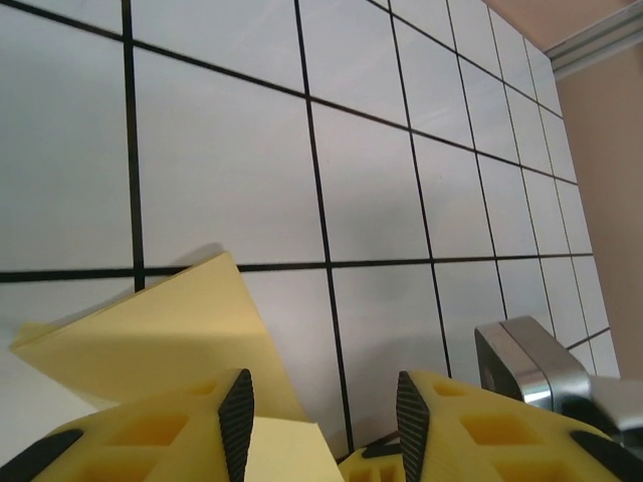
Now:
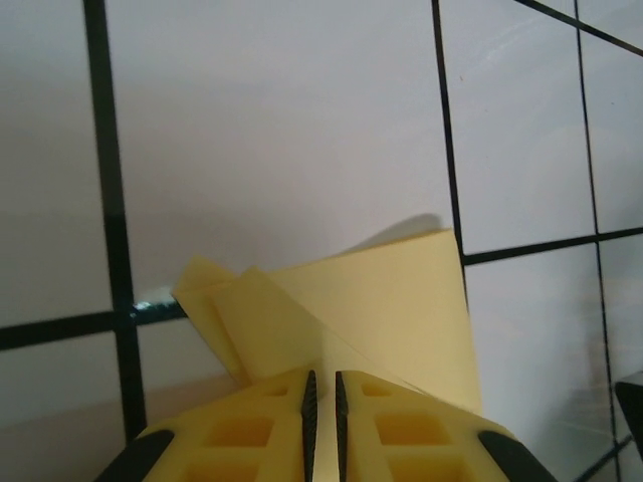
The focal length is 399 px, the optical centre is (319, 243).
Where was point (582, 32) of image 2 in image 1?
[413, 135]
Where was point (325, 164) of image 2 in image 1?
[243, 204]
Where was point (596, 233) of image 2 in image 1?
[431, 257]
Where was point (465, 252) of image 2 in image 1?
[332, 260]
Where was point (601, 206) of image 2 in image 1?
[434, 241]
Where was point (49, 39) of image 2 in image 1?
[112, 142]
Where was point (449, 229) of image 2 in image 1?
[320, 245]
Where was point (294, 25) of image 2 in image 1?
[228, 134]
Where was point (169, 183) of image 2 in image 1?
[162, 209]
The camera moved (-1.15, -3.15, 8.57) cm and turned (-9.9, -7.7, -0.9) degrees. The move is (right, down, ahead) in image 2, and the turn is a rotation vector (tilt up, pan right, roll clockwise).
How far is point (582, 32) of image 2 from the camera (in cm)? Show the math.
Match in image 1: (413, 135)
Lens distortion: small
Without the rotation = (413, 135) rotated by (9.9, 7.7, 0.9) degrees = (483, 52)
Disparity in x = 483 - 582 = -99 px
Pixels from centre = 483 - 319 = 164 px
Depth = (focal length * move right - pixels from centre * move ahead) / disparity = (399 * (-1.15) - 164 * 8.57) / (-99) = (-458.85 - 1405.48) / (-99) = -1864.33 / (-99) = 18.8 cm
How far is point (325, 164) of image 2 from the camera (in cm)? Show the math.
Match in image 1: (243, 204)
Lens distortion: small
Without the rotation = (243, 204) rotated by (9.9, 7.7, 0.9) degrees = (297, 133)
Disparity in y = 133 - 164 = -31 px
Pixels from centre = 133 - 243 = -110 px
Depth = (focal length * move down - pixels from centre * move ahead) / disparity = (399 * (-3.15) - (-110) * 8.57) / (-31) = (-1256.85 - (-942.7)) / (-31) = -314.15 / (-31) = 10.1 cm
